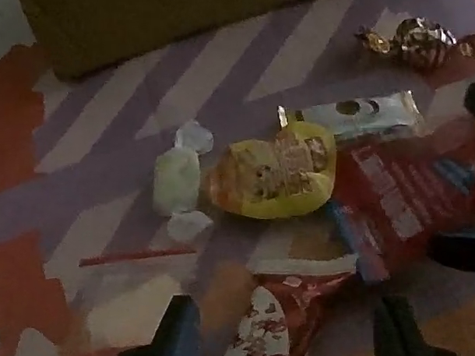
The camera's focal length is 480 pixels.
Ignore everything else; how wide is the yellow pouch? [centimeters]

Roughly 2.9 cm.

What would the yellow pouch measure tip to tip? [centimeters]

Roughly 4.6 cm.

